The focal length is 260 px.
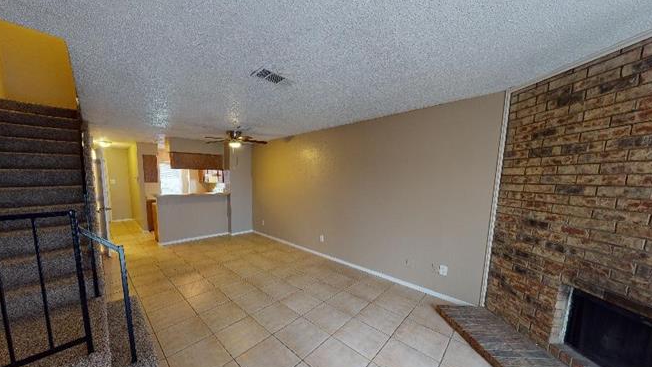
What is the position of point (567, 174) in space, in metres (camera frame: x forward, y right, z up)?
(2.27, 1.78, 0.03)

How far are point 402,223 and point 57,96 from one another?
6060mm

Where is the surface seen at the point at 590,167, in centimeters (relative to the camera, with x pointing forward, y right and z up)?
(213, 181, 7)

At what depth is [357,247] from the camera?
153 inches

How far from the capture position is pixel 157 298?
2.63 metres

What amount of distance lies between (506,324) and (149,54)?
377 cm

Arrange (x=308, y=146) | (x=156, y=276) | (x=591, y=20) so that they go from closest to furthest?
(x=591, y=20), (x=156, y=276), (x=308, y=146)

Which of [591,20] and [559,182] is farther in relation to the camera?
[559,182]

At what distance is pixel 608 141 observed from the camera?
2.05 meters

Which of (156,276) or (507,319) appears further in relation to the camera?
(156,276)

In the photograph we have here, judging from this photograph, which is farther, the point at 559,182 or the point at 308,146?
the point at 308,146

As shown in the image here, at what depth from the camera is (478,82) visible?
2623 millimetres

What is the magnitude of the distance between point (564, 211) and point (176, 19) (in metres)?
3.01

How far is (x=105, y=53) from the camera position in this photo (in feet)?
5.58

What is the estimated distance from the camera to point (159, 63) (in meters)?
1.89

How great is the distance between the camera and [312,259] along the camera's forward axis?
163 inches

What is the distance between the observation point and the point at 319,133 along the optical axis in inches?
172

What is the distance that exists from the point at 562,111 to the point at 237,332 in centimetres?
328

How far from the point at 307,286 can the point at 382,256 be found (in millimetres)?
1135

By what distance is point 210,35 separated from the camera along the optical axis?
5.21ft

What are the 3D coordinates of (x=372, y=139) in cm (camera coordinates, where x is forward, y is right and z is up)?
(377, 53, 55)

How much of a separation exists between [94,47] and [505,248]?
12.4 ft

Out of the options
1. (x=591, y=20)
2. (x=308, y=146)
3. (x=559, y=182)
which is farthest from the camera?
(x=308, y=146)
